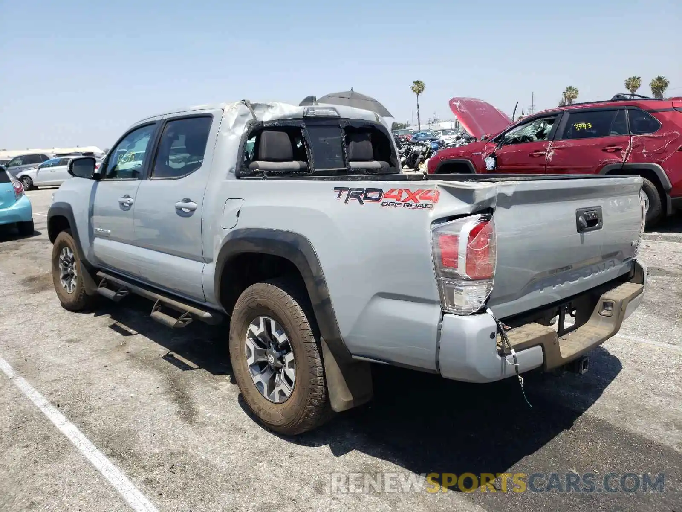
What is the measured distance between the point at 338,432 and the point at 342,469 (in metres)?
0.38

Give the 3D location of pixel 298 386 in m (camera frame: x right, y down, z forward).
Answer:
(-0.24, 0.73, 2.93)

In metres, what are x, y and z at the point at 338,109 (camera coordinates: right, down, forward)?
(-0.02, -1.19, 4.26)

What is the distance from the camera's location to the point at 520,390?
11.8 ft

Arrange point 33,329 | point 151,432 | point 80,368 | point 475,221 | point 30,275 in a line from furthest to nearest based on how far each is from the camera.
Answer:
point 30,275 → point 33,329 → point 80,368 → point 151,432 → point 475,221

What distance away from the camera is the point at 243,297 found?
3.24m

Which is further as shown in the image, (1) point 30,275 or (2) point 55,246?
(1) point 30,275

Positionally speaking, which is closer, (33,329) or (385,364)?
(385,364)

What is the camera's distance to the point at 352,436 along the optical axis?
10.3ft

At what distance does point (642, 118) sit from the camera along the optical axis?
8.04 metres

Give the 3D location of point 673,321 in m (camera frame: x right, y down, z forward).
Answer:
(3.01, 0.60, 4.77)

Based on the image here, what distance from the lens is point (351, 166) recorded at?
14.2ft

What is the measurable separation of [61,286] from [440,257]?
195 inches

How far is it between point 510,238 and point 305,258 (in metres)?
1.04

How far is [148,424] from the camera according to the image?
3344 millimetres

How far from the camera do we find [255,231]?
3109mm

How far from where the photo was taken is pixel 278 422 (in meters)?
3.07

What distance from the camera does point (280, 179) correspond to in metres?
3.30

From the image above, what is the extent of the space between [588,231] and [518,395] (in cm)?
130

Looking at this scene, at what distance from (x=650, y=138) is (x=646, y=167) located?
432 millimetres

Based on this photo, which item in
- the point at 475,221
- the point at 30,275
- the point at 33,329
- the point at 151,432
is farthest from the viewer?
the point at 30,275

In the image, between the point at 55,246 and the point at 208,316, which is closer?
the point at 208,316

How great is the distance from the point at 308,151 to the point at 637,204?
2.28 meters
